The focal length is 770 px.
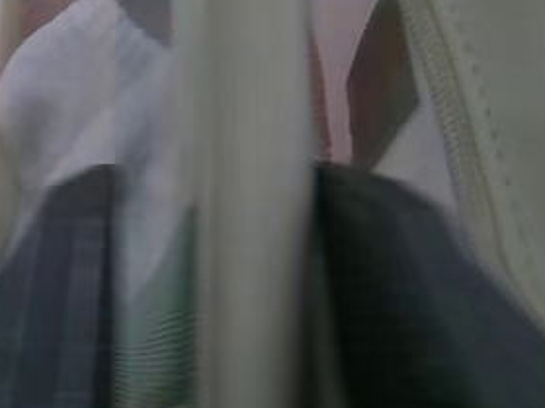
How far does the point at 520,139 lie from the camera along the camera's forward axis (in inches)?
4.17

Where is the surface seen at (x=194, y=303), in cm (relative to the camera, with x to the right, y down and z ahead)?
(-0.8, 1.0, 7.5)

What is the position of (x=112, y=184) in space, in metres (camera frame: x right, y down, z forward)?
(-0.017, -0.002, 0.079)

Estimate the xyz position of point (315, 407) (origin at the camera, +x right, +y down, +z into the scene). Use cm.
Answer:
(0.4, 1.9, 7.7)

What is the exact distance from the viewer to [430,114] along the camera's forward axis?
10.0 centimetres

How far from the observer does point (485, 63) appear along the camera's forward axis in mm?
103

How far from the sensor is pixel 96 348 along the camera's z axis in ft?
0.206

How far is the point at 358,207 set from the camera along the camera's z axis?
0.253ft

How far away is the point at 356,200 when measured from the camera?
0.256ft

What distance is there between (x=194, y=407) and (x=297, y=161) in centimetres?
2.7

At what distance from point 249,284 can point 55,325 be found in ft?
0.069

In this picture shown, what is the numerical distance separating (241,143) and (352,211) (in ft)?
0.044

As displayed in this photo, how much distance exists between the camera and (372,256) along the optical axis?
0.073 m

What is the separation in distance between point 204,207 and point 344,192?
0.014 meters

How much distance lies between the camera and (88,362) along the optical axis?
0.203 feet

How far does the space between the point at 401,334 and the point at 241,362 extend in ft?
0.053

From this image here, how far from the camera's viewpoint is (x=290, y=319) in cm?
7.8

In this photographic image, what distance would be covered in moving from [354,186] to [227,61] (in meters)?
0.019
